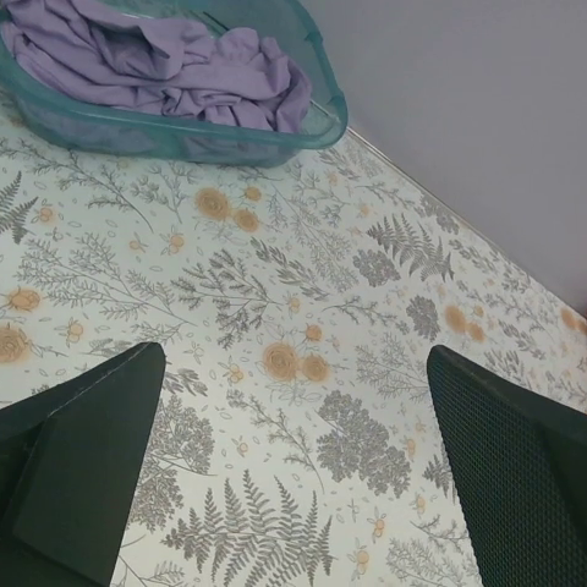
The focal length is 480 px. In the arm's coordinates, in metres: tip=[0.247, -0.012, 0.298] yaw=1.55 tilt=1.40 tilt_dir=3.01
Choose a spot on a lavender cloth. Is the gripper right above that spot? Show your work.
Lavender cloth: pixel (108, 58)
Where the gripper would land: (96, 468)
Offset right in the picture ~ -0.070 m, after correcting for the viewing angle (in raw pixels, the point is right of the landing spot)
Offset up in the picture ~ 0.375 m
Picture right, in the arm's axes = (cos(yaw), sin(yaw)) = (cos(1.55), sin(1.55)) = (0.021, 1.000)
Picture up, in the arm's axes = (-sin(yaw), cos(yaw)) = (-1.000, 0.021)
Move = offset right * picture right + offset up * picture up = -0.070 * (0.021, 1.000) + 0.375 * (-1.000, 0.021) = (-0.376, -0.062) m
New position = tip + move = (0.247, -0.012) + (-0.376, -0.062) = (-0.129, -0.074) m
Distance to move = sqrt((-0.376)**2 + (-0.062)**2) = 0.381 m
Lined up (within 0.02 m)? 0.381 >= 0.02, so no
